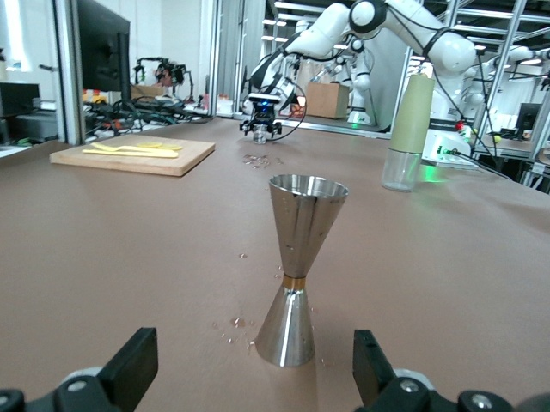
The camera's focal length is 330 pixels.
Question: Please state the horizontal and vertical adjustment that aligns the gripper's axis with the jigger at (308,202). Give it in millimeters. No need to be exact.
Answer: It's 26 mm right and 65 mm up in the gripper's frame.

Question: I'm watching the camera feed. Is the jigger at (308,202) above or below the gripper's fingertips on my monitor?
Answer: The jigger at (308,202) appears above the gripper's fingertips in the image.

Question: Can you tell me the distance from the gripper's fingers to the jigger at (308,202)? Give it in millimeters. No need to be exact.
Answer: Estimated at 72 mm.

